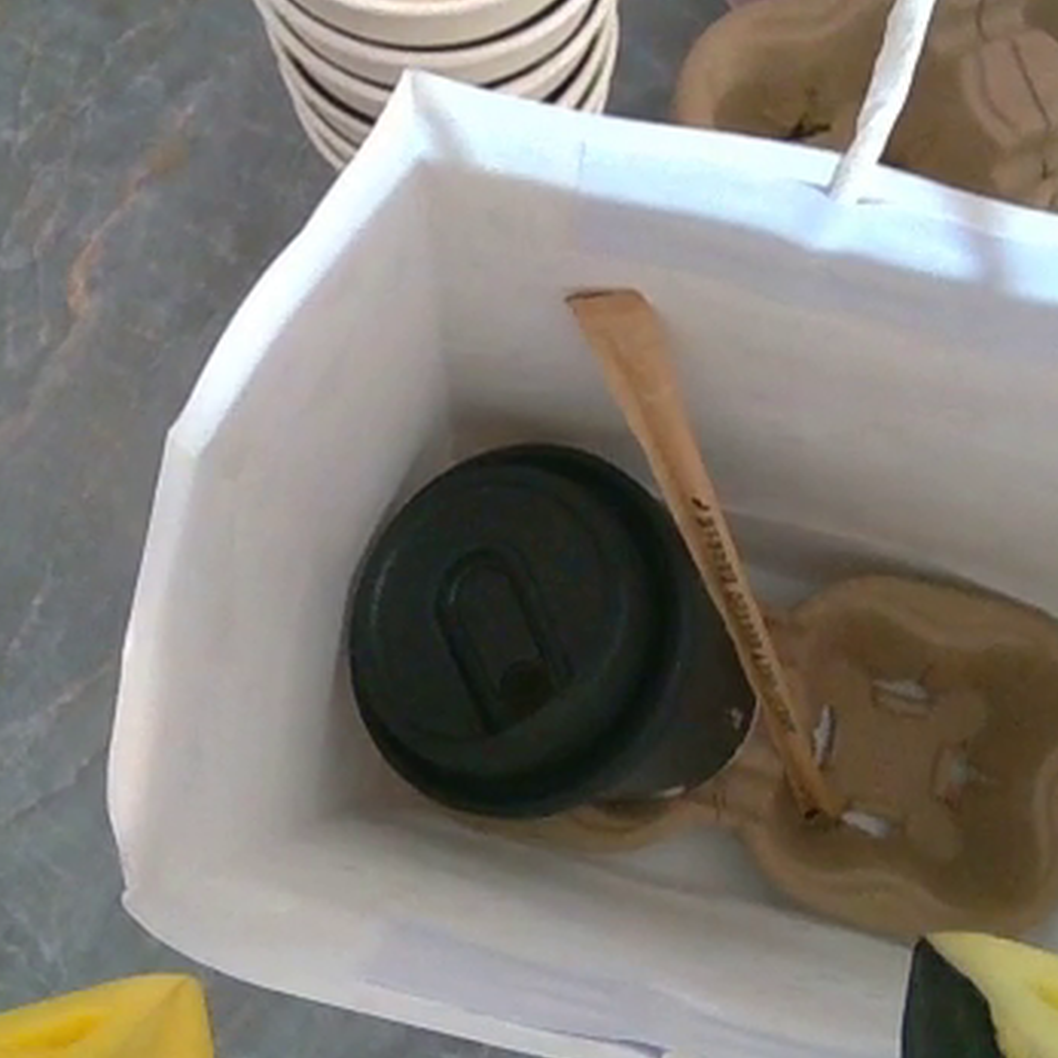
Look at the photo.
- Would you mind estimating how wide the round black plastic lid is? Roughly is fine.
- 74 mm
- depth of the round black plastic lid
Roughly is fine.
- 274 mm
